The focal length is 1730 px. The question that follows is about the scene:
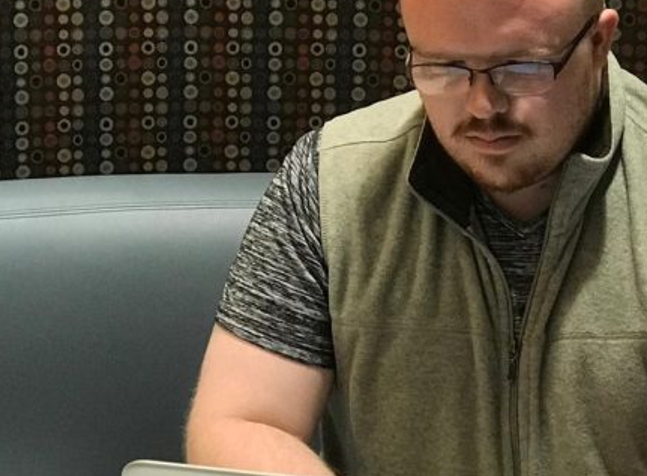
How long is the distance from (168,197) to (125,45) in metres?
0.29

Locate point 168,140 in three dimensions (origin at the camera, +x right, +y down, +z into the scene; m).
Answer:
(-0.23, -0.15, 2.63)

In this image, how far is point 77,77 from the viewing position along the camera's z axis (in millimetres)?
2580

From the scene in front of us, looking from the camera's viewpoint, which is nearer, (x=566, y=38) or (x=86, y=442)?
(x=566, y=38)

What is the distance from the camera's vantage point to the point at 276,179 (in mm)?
1852

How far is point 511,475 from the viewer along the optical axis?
5.78 feet

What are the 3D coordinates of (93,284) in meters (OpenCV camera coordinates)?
(-0.31, 0.06, 2.36)

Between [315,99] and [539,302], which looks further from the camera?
[315,99]

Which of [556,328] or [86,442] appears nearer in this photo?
[556,328]

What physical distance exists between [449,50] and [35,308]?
92 cm

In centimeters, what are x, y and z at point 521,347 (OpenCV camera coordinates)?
(20, 11, 171)

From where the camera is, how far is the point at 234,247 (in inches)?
93.8

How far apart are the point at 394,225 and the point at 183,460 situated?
66 cm

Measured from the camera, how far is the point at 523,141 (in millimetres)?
1647

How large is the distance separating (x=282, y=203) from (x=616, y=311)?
370mm

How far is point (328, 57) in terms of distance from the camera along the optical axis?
2626mm

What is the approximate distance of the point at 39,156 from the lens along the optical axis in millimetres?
2589

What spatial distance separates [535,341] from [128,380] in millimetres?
843

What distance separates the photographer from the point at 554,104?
165 centimetres

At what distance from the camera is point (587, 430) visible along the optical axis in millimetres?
1724

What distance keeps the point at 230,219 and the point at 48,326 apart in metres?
0.29
